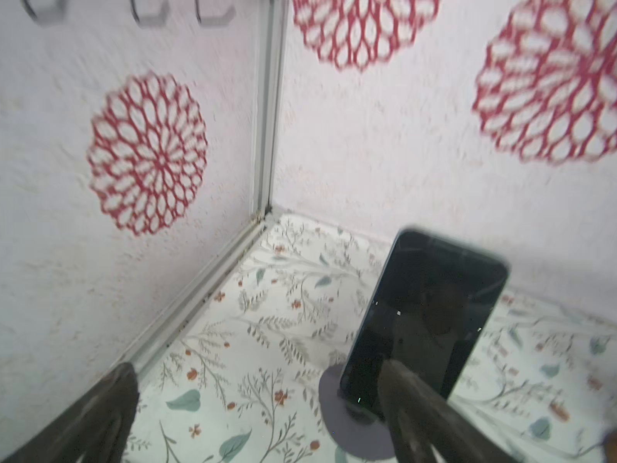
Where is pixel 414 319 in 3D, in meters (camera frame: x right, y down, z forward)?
(0.077, 0.061, 0.211)

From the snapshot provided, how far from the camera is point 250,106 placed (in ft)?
1.40

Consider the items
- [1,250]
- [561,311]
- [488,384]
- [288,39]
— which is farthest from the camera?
[561,311]

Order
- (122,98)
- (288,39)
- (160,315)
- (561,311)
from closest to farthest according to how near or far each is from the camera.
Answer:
(122,98)
(160,315)
(288,39)
(561,311)

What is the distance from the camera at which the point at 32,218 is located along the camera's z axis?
169mm

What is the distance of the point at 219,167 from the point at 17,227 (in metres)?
0.26

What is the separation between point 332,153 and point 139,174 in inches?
12.82

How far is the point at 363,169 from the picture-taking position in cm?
47.7

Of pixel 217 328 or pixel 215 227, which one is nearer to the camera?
pixel 217 328

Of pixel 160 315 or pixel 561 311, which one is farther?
pixel 561 311

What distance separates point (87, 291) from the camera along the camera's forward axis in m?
0.23

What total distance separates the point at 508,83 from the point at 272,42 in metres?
0.32

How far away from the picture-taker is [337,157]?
47.9 centimetres

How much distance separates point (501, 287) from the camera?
0.20 m

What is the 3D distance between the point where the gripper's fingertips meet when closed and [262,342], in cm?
23.0

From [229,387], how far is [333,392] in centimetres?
10.9

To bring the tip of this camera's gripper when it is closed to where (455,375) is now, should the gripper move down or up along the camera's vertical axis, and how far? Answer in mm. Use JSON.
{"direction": "down", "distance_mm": 46}

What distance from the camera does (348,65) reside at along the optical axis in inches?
15.97

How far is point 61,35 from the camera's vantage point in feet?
0.51

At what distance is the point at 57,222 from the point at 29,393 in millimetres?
161

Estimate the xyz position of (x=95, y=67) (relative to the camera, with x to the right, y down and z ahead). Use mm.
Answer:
(-173, -125, 182)

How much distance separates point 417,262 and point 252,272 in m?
0.24

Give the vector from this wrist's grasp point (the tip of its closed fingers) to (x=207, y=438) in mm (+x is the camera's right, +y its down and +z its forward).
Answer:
(-75, 128, 133)

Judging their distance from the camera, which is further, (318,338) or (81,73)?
(318,338)

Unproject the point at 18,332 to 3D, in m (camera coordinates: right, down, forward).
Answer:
(-0.246, 0.081, 0.180)

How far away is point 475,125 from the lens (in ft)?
1.32

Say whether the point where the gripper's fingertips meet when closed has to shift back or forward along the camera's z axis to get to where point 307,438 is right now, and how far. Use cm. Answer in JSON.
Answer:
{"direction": "forward", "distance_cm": 15.4}
